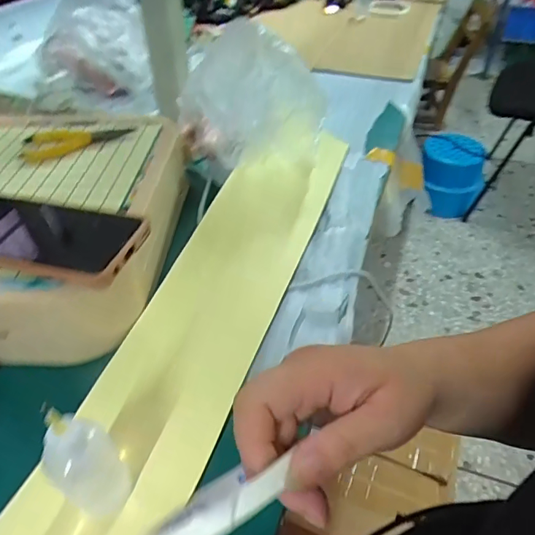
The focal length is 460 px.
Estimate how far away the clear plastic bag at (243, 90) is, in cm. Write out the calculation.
Opposite edges: (233, 20), (306, 147)
Physical span ≈ 15.9 cm
Apparent span = √((306 − 233)² + (147 − 20)²) = 146 px
Depth = focal length × physical span / apparent span = 460 × 15.9 / 146 = 50.1 cm
